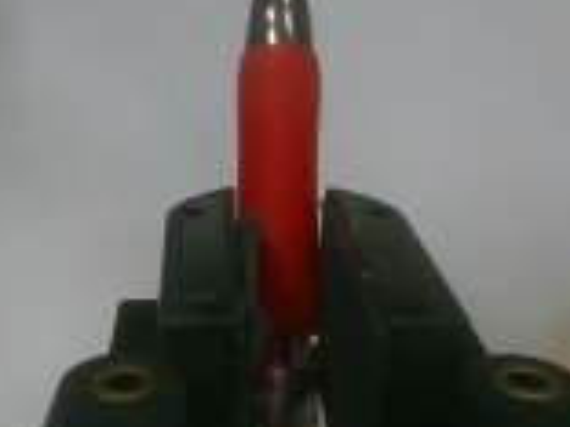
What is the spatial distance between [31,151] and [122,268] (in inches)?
2.08

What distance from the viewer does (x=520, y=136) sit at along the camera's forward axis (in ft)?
0.911

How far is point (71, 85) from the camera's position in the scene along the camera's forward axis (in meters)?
0.266

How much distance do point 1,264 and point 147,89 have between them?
80 mm

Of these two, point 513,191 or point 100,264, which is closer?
point 100,264

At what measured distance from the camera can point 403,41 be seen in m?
0.295

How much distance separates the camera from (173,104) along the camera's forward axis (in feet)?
0.878

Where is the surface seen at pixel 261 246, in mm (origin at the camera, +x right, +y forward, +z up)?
(-3, 95, -4)

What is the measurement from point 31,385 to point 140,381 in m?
0.156

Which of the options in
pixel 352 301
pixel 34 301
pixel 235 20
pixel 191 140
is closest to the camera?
pixel 352 301

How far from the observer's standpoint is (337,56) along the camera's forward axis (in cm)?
28.7

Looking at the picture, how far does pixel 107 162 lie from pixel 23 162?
0.027 metres

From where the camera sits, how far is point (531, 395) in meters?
0.070

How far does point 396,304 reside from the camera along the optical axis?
0.076 metres

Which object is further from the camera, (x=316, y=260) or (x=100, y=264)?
(x=100, y=264)

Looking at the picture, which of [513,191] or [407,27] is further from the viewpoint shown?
[407,27]

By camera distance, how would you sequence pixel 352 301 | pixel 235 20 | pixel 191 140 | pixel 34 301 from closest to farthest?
pixel 352 301 → pixel 34 301 → pixel 191 140 → pixel 235 20

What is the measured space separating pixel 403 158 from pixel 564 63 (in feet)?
0.254

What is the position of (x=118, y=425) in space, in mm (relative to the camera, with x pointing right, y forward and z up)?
(-13, 62, -17)

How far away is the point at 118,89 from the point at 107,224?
2.13 inches

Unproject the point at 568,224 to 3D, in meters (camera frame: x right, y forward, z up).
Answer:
(0.088, 0.261, -0.004)

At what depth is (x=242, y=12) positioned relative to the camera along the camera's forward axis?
0.293m

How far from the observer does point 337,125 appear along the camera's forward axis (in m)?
0.271
